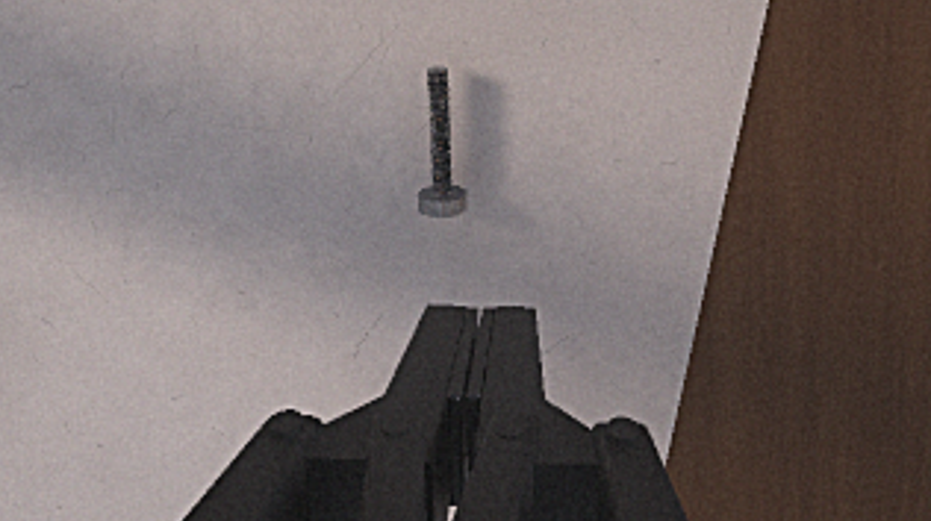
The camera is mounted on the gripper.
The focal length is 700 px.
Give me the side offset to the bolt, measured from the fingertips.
0.029 m to the left.
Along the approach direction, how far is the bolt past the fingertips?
Roughly 0.139 m.
